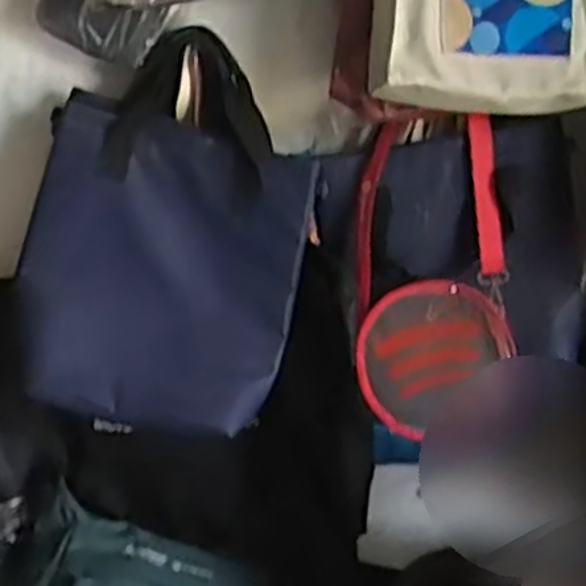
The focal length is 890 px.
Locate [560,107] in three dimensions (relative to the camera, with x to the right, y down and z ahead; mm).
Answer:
(310, -215, 1026)

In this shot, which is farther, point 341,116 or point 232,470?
point 232,470

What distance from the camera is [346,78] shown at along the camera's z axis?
1.110 metres

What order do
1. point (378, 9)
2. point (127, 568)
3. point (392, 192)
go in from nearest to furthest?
point (378, 9) < point (392, 192) < point (127, 568)

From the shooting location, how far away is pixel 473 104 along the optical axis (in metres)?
1.026

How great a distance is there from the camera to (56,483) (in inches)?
53.04

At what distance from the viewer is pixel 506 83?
1016mm

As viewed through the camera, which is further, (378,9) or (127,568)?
(127,568)

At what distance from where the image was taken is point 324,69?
1138 mm

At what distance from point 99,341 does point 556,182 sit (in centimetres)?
62.1

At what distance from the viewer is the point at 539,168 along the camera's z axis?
45.69 inches

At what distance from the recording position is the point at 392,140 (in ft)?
3.744

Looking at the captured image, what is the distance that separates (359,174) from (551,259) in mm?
285

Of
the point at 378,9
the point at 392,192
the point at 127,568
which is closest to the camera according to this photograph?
the point at 378,9

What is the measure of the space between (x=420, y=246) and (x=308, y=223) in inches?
5.87

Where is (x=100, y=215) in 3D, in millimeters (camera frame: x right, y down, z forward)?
(-244, -98, 1131)

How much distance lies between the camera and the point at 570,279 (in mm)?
1194

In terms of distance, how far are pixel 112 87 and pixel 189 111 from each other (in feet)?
0.337

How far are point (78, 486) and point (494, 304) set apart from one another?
26.37 inches

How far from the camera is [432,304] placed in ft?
3.832

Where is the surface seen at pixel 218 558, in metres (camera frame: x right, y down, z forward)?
(-0.112, 0.397, 1.357)

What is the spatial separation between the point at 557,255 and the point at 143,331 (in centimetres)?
55.5

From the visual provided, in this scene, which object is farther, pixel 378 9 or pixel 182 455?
pixel 182 455
